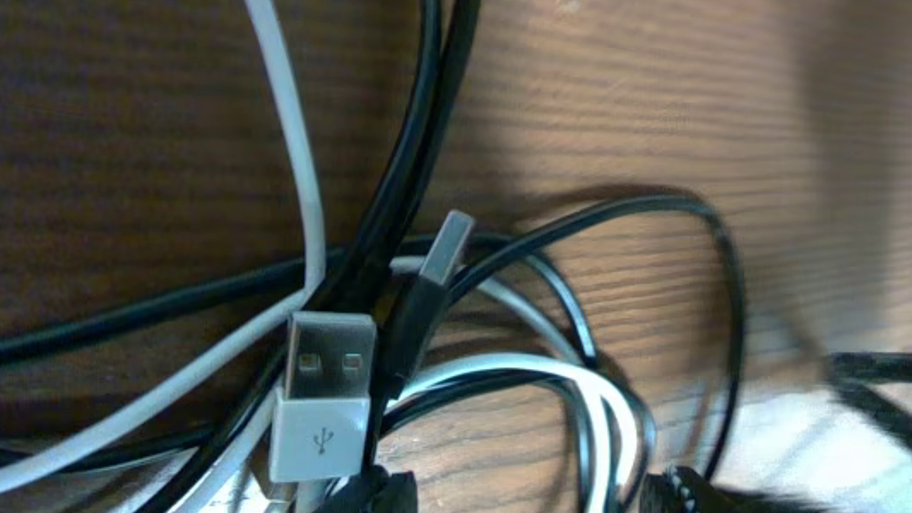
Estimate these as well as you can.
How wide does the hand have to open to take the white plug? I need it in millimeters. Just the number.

14

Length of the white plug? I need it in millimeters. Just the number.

28

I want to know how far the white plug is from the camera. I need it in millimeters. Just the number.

91

